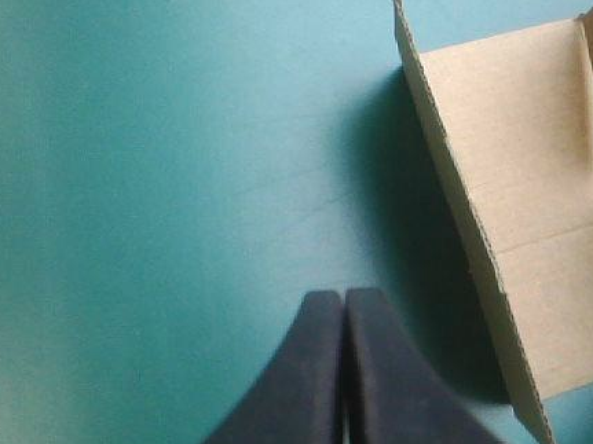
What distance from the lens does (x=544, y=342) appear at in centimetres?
32.9

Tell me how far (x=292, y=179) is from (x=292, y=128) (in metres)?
0.026

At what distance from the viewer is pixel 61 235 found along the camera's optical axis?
31.3 centimetres

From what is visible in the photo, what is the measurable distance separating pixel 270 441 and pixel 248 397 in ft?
0.035

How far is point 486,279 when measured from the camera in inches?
11.53

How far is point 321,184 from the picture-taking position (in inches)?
12.94

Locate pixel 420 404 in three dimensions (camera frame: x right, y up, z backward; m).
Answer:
(0.015, -0.021, -0.081)

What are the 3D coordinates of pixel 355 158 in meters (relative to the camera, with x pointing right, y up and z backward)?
(0.029, 0.031, -0.333)

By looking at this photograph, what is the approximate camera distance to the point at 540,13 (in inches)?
13.96

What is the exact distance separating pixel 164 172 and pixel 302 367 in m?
0.242

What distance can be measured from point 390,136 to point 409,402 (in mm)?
264

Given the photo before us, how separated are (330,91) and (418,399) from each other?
10.55 inches

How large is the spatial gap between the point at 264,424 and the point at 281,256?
0.242m

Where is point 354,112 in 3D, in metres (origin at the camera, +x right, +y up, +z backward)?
(0.029, 0.055, -0.336)

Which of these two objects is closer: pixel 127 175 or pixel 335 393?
pixel 335 393

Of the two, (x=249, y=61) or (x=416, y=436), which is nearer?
(x=416, y=436)

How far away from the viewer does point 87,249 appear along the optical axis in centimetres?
31.3

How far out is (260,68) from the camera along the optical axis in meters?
0.334

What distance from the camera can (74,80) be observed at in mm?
324

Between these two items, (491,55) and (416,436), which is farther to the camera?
(491,55)

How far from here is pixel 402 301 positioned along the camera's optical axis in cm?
32.4
